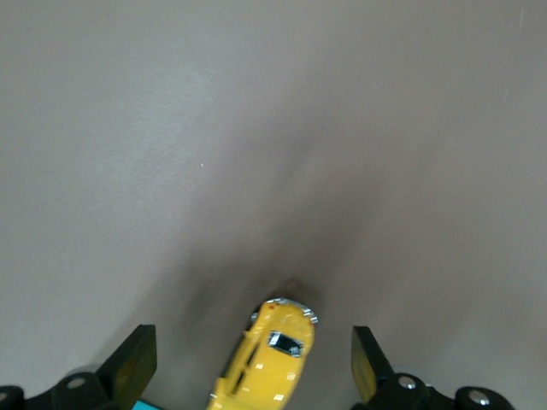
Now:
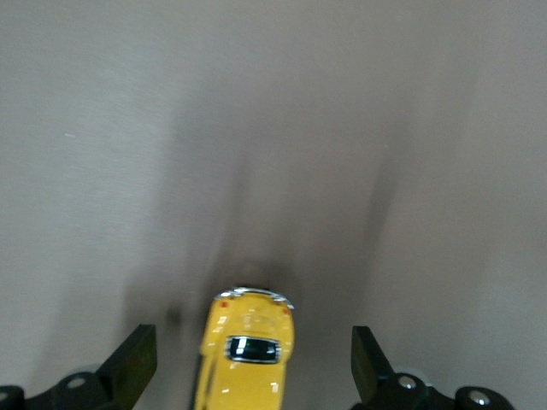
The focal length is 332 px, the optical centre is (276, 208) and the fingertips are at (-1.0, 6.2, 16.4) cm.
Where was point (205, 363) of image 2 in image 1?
[249, 344]
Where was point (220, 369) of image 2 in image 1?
[260, 350]
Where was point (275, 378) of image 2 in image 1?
[295, 368]
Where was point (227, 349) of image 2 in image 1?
[268, 338]
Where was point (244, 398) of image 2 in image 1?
[272, 376]
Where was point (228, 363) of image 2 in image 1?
[266, 348]
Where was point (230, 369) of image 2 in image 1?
[267, 353]
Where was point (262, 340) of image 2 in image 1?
[291, 339]
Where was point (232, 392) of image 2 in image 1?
[264, 369]
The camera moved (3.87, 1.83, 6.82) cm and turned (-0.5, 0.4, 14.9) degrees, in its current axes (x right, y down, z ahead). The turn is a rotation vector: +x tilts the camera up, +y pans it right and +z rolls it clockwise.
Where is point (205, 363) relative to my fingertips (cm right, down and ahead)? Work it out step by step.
Same point in image 1: (249, 344)
Lens distortion: small
Corrected for the turn = (249, 344) rotated by (0.5, -0.4, -14.9) degrees = (282, 343)
Disparity in x = 282 - 205 = 77 px
Pixels from centre = 282 - 276 = 6 px
Depth = (focal length * move right - pixels from centre * move ahead) / disparity = (332 * 3.87 - 6 * 6.82) / 77 = (1284.84 - 40.92) / 77 = 1243.92 / 77 = 16.2 cm
Right of the camera = (x - centre x) * depth / focal length = (205 - 276) * 16.2 / 332 = -3.5 cm
Down from the camera = (y - centre y) * depth / focal length = (363 - 208) * 16.2 / 332 = 7.6 cm
Offset = (right, down, depth) - fingertips = (-3.5, 7.6, 16.2) - (-1.0, 6.2, 16.4) = (-2.5, 1.4, -0.2) cm
Between the fingers? maybe
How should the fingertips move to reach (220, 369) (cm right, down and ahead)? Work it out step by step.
Same point in image 1: (260, 350)
Lens distortion: small
Corrected for the turn = (260, 350) rotated by (0.5, -0.4, -14.9) degrees = (294, 346)
Disparity in x = 294 - 220 = 74 px
Pixels from centre = 294 - 276 = 18 px
Depth = (focal length * move right - pixels from centre * move ahead) / disparity = (332 * 3.87 - 18 * 6.82) / 74 = (1284.84 - 122.76) / 74 = 1162.08 / 74 = 15.7 cm
Right of the camera = (x - centre x) * depth / focal length = (220 - 276) * 15.7 / 332 = -2.6 cm
Down from the camera = (y - centre y) * depth / focal length = (369 - 208) * 15.7 / 332 = 7.6 cm
Offset = (right, down, depth) - fingertips = (-2.6, 7.6, 15.7) - (-1.0, 6.2, 16.4) = (-1.6, 1.4, -0.7) cm
Between the fingers? maybe
